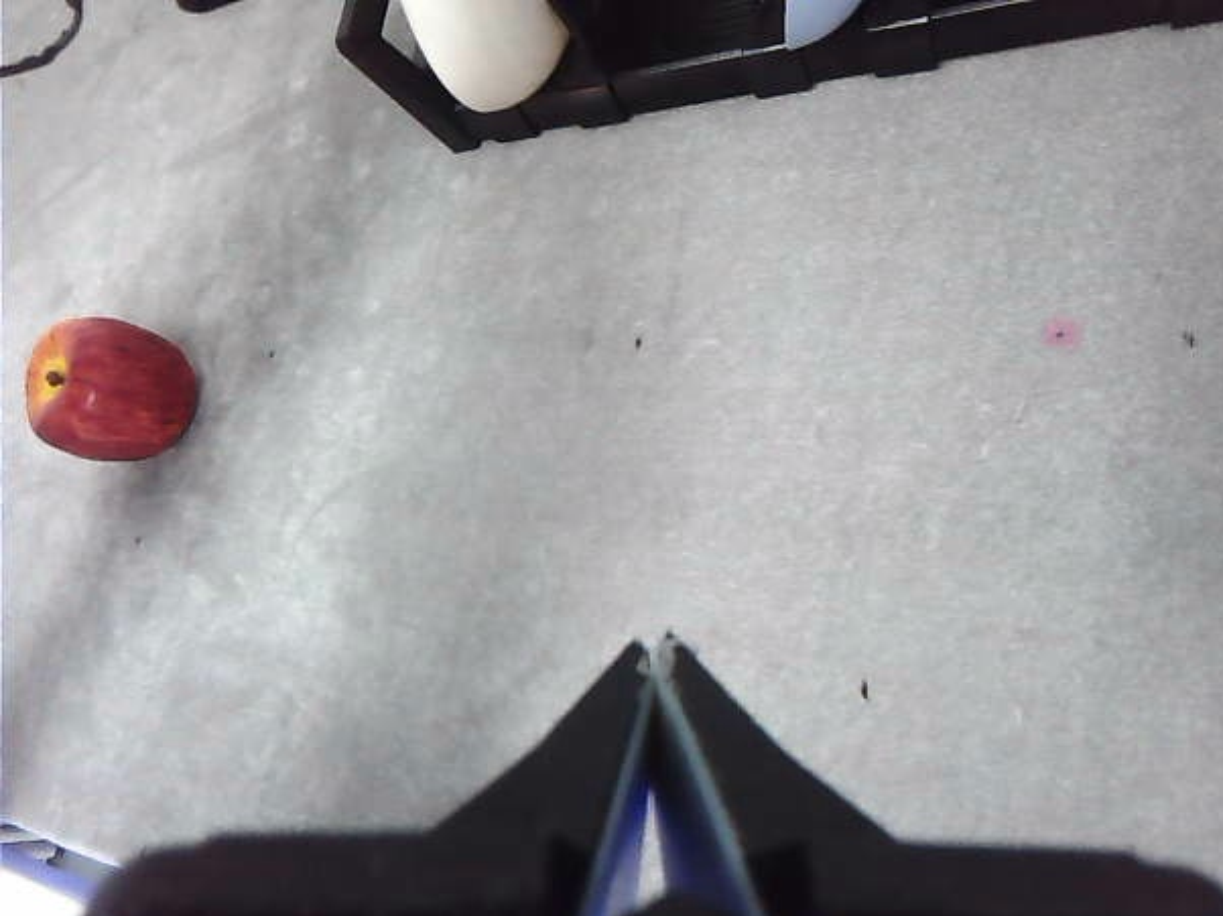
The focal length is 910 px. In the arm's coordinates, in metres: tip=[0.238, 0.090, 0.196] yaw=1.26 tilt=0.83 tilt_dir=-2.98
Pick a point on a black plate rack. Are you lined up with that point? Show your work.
Black plate rack: at (642, 55)
Spot straight below the gripper: (920, 752)
Gap right in the image ≈ -0.090 m
Gap up in the image ≈ 0.294 m
Image right, in the arm's axes = (cos(yaw), sin(yaw)) = (cos(1.26), sin(1.26)) = (0.306, 0.952)
Image up, in the arm's axes = (-sin(yaw), cos(yaw)) = (-0.952, 0.306)
Move = gap right * image right + gap up * image up = -0.090 * (0.306, 0.952) + 0.294 * (-0.952, 0.306) = (-0.307, 0.004) m
New position = tip + move = (0.238, 0.090) + (-0.307, 0.004) = (-0.069, 0.094) m
Distance to move = sqrt((-0.307)^2 + 0.004^2) = 0.307 m
Lined up (within 0.02 m)? 0.307 >= 0.02, so no
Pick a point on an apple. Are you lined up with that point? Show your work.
Apple: at (110, 386)
Spot straight below the gripper: (920, 752)
Gap right in the image ≈ -0.357 m
Gap up in the image ≈ 0.171 m
Image right, in the arm's axes = (cos(yaw), sin(yaw)) = (cos(1.26), sin(1.26)) = (0.306, 0.952)
Image up, in the arm's axes = (-sin(yaw), cos(yaw)) = (-0.952, 0.306)
Move = gap right * image right + gap up * image up = -0.357 * (0.306, 0.952) + 0.171 * (-0.952, 0.306) = (-0.272, -0.288) m
New position = tip + move = (0.238, 0.090) + (-0.272, -0.288) = (-0.034, -0.198) m
Distance to move = sqrt((-0.272)^2 + (-0.288)^2) = 0.396 m
Lined up (within 0.02 m)? 0.396 >= 0.02, so no
